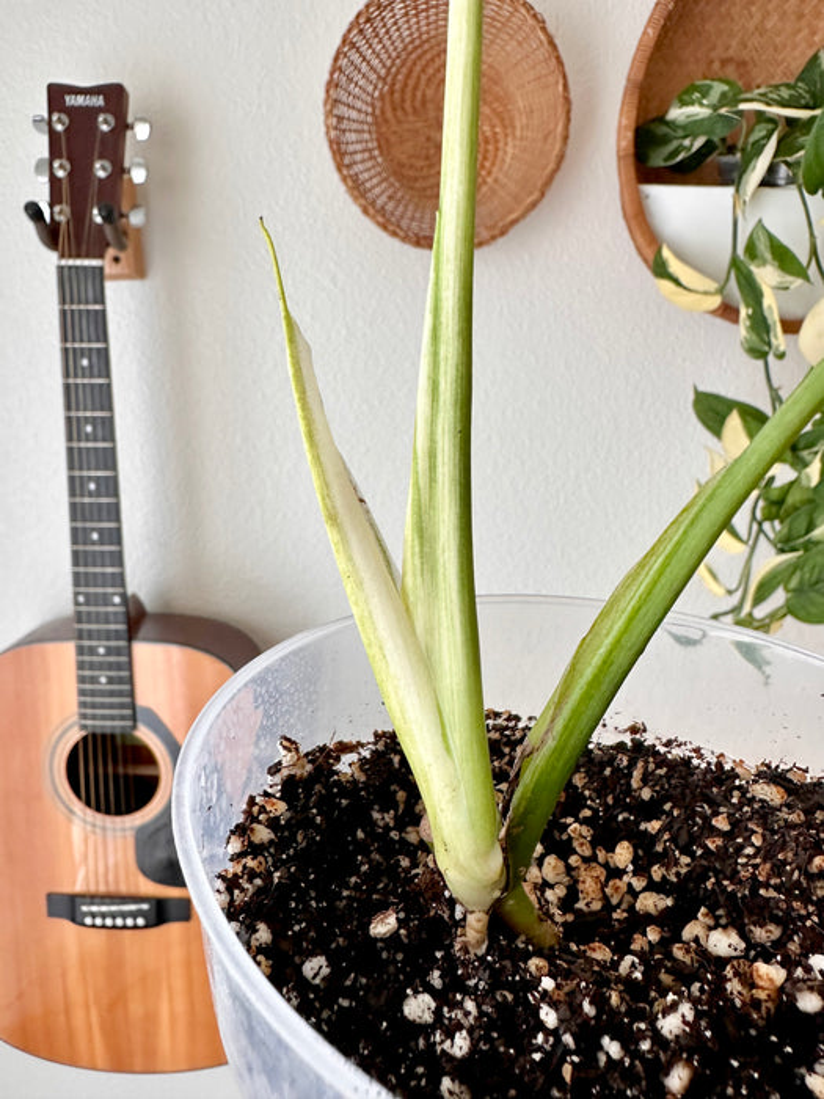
1. Which is greater in size, the guitar fretboard or the guitar bridge?
the guitar fretboard
2. I want to know how far the guitar bridge is from the camera. Answer in feet.
approx. 4.5 ft
3. gripper aperture needed for the guitar sound hole (feet)?
approx. 0.3 ft
4. Give an estimate of the overall length of the guitar headstock. Answer in feet.
approx. 0.6 ft
